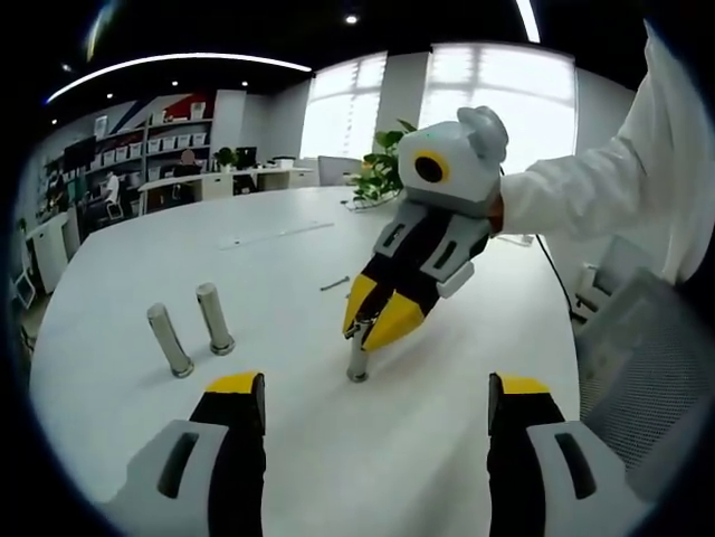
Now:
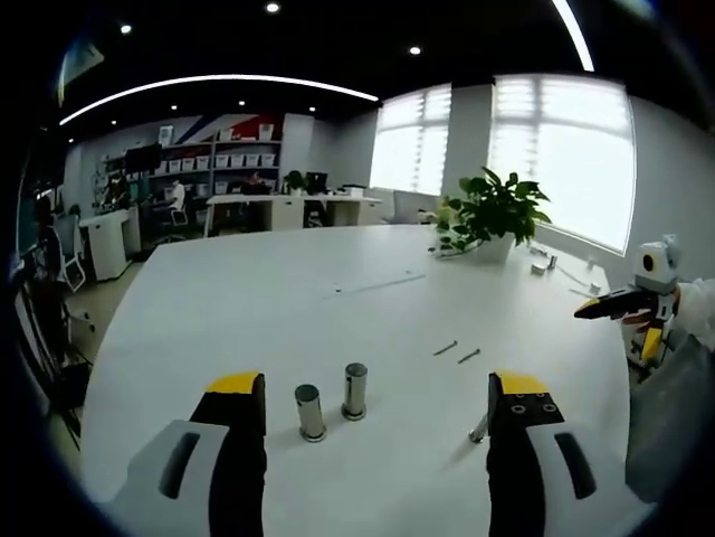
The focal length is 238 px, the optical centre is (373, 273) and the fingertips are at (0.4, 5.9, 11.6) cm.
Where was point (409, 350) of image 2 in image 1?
[295, 287]
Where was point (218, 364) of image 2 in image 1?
[134, 325]
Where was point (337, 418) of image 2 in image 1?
[206, 353]
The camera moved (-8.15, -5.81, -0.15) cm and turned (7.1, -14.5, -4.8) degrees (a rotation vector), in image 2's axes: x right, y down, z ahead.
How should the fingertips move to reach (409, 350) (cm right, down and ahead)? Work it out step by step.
Same point in image 1: (295, 287)
Lens distortion: too large to triangulate
Estimated depth ~ 32.4 cm
Right of the camera ~ 5.1 cm
Down from the camera ~ 11.0 cm
Offset = (right, down, depth) - fingertips = (5.1, 11.0, 32.4) - (0.4, 5.9, 11.6) = (4.7, 5.1, 20.8) cm
Between the fingers? no
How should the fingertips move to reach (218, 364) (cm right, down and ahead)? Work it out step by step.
Same point in image 1: (134, 325)
Lens distortion: too large to triangulate
Estimated depth ~ 23.8 cm
Right of the camera ~ -19.7 cm
Down from the camera ~ 11.5 cm
Offset = (right, down, depth) - fingertips = (-19.7, 11.5, 23.8) - (0.4, 5.9, 11.6) = (-20.1, 5.6, 12.2) cm
Between the fingers? no
